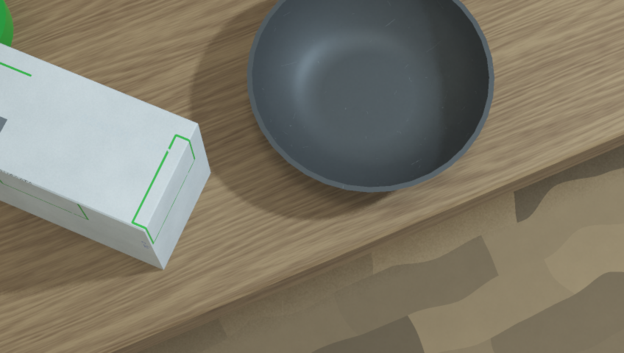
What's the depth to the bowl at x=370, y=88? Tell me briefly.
0.701 meters or so.
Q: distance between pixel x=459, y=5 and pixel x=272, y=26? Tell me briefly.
Straight line: 0.109 meters.
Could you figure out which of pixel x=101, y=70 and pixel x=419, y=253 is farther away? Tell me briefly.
Looks like pixel x=419, y=253.
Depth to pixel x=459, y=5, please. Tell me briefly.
Estimated at 0.682 meters.
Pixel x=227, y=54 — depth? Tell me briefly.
0.713 meters, roughly.
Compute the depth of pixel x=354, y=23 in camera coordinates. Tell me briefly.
Somewhere near 0.709 meters.
